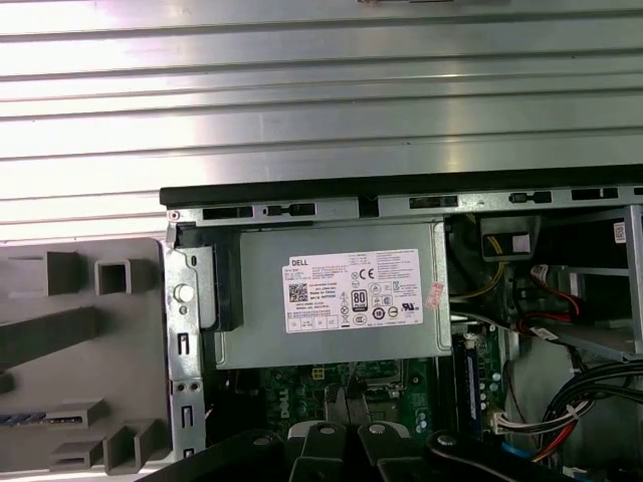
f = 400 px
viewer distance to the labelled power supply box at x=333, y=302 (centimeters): 22
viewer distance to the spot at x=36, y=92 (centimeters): 38
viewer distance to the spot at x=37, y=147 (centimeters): 38
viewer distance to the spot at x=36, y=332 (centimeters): 29
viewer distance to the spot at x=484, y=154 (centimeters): 39
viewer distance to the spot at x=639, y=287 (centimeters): 22
